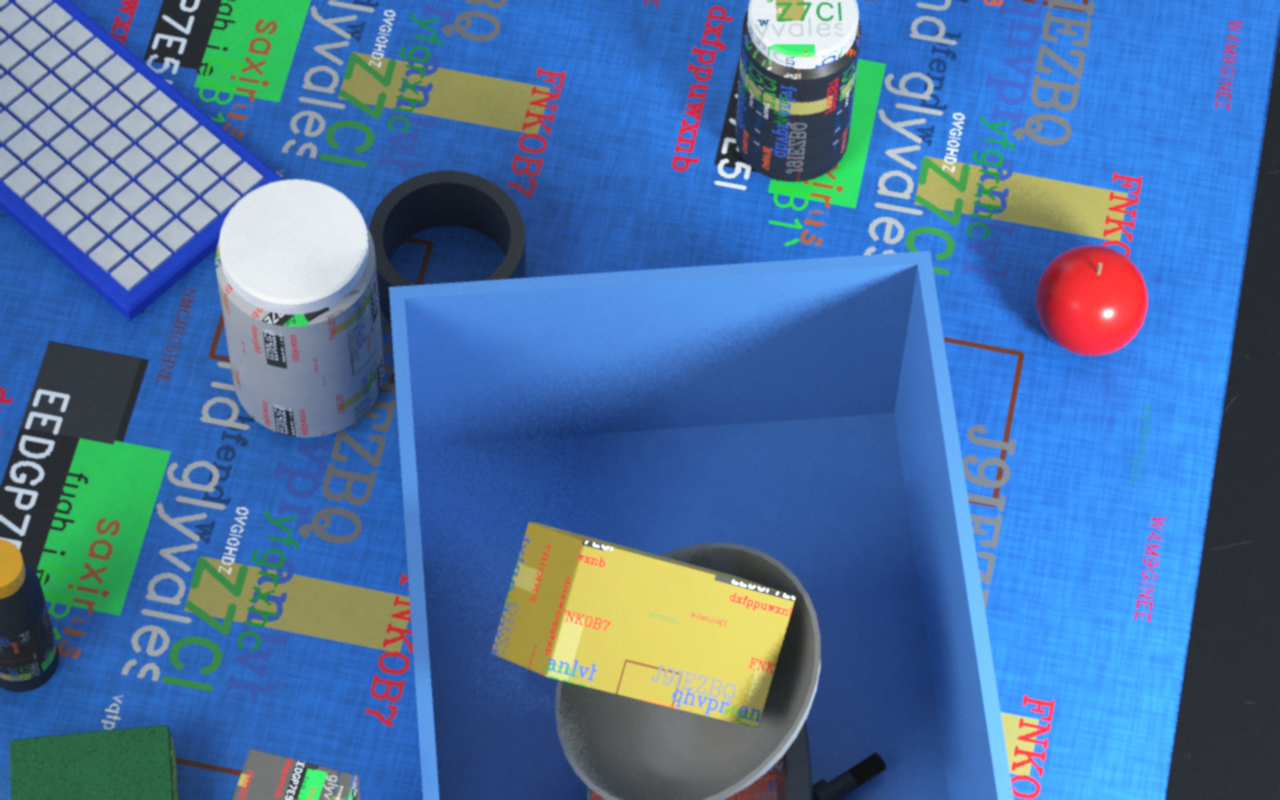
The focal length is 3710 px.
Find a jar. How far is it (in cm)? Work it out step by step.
Position in the image: (300, 308)
Opposite edges: (223, 314), (378, 301)
Size in pixels = √((378 − 223)² + (314 − 301)²) = 156 px
Physical size ≈ 8.7 cm
Distance = focal length × physical size / size in pixels = 3710 × 8.7 / 156 = 206.9 cm
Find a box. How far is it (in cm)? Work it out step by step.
Position in the image: (642, 625)
Opposite edges: (509, 591), (776, 662)
Size in pixels = √((776 − 509)² + (662 − 591)²) = 276 px
Physical size ≈ 14.5 cm
Distance = focal length × physical size / size in pixels = 3710 × 14.5 / 276 = 194.9 cm
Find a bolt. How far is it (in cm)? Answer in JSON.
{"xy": [849, 779], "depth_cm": 206.1}
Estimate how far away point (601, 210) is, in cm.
226.6
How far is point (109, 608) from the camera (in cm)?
212.5
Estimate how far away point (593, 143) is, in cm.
229.0
